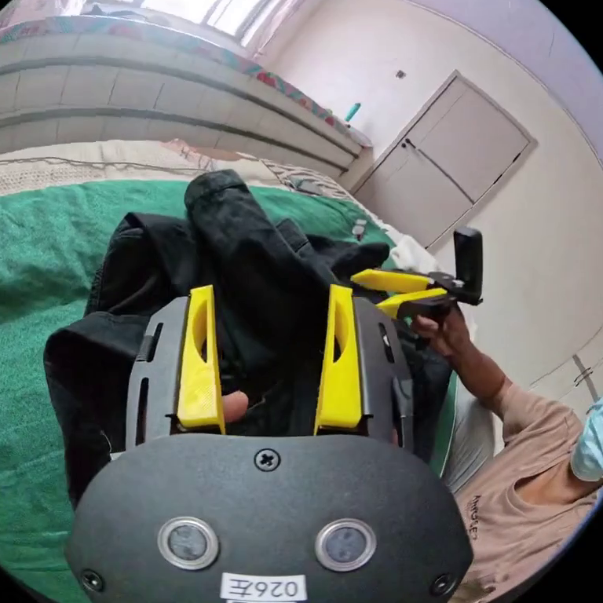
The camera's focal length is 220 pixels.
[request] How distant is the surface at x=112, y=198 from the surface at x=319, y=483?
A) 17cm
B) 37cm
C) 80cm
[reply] B
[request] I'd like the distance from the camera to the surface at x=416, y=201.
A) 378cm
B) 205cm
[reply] B
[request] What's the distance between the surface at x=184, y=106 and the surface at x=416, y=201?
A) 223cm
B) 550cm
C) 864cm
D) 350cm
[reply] A
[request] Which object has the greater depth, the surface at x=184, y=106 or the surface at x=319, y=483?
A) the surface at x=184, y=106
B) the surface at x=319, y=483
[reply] A
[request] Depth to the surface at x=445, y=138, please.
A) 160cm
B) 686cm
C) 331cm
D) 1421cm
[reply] A
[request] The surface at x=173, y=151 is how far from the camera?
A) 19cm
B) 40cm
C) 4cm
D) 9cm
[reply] B
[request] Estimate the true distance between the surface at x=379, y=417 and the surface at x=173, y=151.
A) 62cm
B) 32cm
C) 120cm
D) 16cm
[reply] A
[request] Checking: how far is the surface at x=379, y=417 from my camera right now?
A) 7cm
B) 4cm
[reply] A
